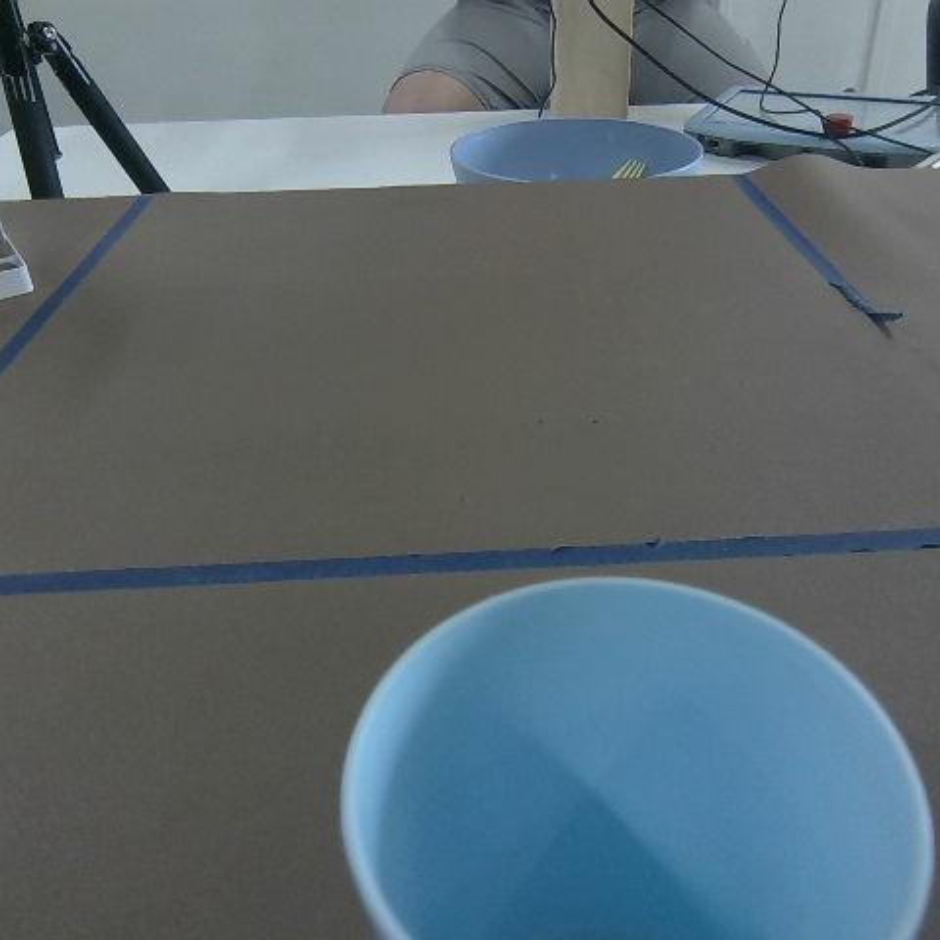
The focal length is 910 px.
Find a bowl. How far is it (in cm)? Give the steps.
Pixel: (547, 147)
Endpoints: (451, 152), (699, 144)
Size in the image = √((699 − 451)² + (152 − 144)²) = 248 px
True size ≈ 19.7 cm
Distance = focal length × true size / size in the image = 910 × 19.7 / 248 = 72.3 cm
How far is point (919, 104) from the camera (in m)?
1.076
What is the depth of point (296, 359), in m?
0.411
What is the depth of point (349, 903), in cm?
19.9
